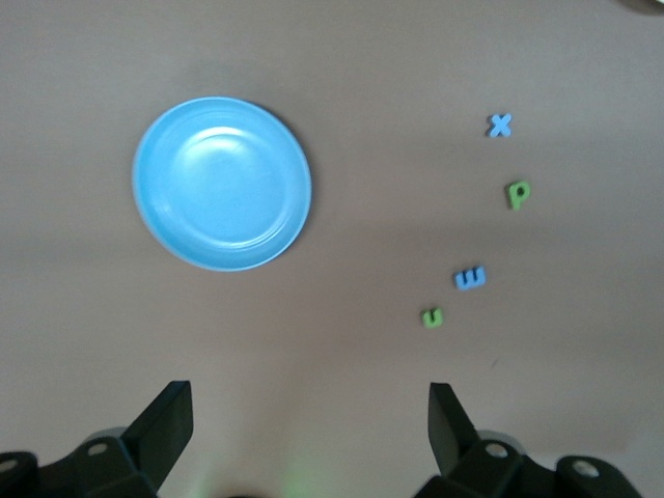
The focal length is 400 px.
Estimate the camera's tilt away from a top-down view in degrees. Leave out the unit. 19
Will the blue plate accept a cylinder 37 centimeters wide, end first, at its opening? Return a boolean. false
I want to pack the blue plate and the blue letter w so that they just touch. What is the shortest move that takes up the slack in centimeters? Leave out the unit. 21
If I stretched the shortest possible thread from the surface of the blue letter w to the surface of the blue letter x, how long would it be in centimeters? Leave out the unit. 16
